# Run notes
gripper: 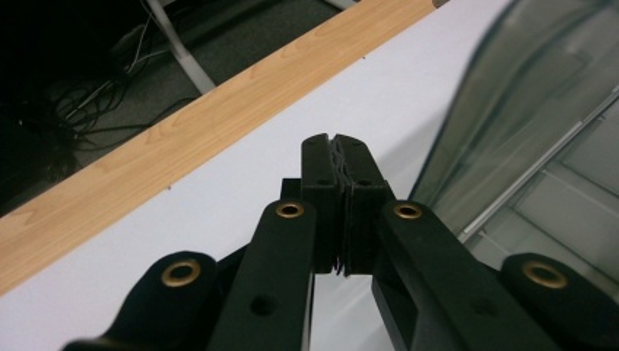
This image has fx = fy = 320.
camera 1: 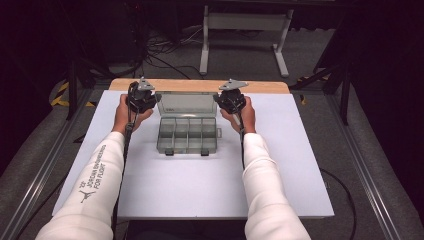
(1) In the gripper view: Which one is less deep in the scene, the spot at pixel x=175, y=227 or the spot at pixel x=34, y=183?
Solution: spot at pixel x=175, y=227
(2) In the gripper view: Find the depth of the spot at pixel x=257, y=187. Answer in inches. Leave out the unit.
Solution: 9.1
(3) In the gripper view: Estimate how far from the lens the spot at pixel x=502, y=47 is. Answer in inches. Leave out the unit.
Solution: 10.6
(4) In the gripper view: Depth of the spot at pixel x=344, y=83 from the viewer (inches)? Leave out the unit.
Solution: 10.9
